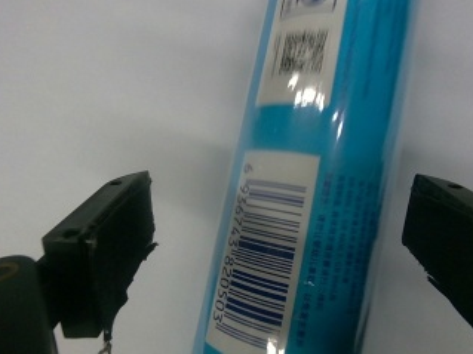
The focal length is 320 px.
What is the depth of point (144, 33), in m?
0.172
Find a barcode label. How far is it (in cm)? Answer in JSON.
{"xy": [269, 249], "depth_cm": 9.3}
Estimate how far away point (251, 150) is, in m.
0.104
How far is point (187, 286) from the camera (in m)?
0.153
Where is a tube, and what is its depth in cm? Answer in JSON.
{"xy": [325, 132], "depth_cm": 9.4}
